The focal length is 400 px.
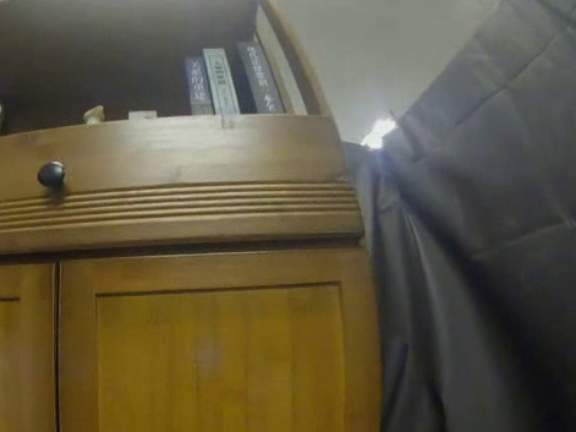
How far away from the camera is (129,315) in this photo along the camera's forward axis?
286 millimetres

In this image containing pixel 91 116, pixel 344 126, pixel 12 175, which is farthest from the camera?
pixel 344 126

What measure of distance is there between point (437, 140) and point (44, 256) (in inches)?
45.68

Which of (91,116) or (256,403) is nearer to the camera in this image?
(256,403)

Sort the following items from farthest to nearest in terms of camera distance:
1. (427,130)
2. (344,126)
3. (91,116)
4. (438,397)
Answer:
(344,126) > (427,130) > (438,397) > (91,116)

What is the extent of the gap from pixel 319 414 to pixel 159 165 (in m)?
0.287

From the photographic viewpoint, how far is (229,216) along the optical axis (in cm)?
34.3

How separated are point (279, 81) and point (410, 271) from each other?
889 mm

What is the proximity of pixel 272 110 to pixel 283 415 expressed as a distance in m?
0.466

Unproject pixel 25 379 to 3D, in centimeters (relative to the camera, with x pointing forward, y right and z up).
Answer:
(23.9, -20.7, -15.1)

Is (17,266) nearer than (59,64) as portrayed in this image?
Yes

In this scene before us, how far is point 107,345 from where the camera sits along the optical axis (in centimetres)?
27.1

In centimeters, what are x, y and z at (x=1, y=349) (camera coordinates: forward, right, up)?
(24.3, -23.2, -12.3)

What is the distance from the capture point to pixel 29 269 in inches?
10.95

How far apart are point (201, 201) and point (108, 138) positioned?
0.404ft

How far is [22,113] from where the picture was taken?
733 millimetres

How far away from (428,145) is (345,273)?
101.8 cm

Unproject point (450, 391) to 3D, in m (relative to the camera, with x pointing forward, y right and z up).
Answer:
(0.930, 0.495, -0.484)

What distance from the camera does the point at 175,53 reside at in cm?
71.8

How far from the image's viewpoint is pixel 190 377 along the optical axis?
0.278m

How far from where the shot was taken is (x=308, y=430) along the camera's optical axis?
0.282 m

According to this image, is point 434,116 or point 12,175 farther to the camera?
point 434,116

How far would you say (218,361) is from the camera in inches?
11.34
